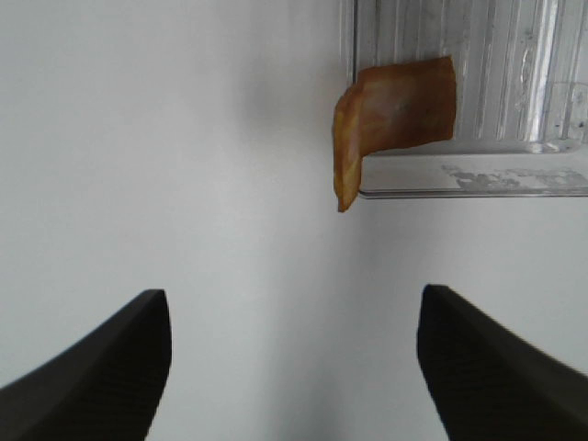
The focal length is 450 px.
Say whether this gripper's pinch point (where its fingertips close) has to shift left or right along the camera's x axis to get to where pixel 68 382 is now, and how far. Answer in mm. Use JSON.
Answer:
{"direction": "left", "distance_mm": 37}

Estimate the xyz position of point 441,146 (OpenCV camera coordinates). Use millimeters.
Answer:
(80, -29, 243)

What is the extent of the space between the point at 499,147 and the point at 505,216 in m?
0.040

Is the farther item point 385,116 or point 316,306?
point 316,306

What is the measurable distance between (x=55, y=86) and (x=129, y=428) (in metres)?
0.200

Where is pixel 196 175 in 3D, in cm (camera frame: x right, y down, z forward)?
(-5.3, -1.4, 25.2)

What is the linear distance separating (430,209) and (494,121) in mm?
56

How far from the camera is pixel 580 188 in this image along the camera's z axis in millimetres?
200

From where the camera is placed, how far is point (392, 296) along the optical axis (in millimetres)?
272

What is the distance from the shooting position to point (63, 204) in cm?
25.8

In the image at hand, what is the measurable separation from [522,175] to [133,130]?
7.79 inches

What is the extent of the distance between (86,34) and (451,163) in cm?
19.7

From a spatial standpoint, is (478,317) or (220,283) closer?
(478,317)

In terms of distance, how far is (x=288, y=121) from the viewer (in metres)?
0.241

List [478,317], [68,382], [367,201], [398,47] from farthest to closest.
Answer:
[367,201]
[398,47]
[478,317]
[68,382]

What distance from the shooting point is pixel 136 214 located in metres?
0.259

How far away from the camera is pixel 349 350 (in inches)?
11.21

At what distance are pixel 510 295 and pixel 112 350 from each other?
0.247 meters

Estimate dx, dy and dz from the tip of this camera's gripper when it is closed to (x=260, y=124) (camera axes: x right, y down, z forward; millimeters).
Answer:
(-17, -72, 121)

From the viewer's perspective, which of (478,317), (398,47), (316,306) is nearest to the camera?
(478,317)

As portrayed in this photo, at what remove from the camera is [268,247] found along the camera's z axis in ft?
0.867

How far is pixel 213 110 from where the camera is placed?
240 millimetres

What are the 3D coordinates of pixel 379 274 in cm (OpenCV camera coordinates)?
(5.2, 4.4, 26.8)

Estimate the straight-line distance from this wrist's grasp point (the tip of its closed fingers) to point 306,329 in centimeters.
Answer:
16.7

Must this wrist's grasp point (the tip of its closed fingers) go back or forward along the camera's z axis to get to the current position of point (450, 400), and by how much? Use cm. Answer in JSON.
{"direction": "back", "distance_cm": 1.9}

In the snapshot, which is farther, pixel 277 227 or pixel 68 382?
pixel 277 227

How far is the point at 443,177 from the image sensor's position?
216mm
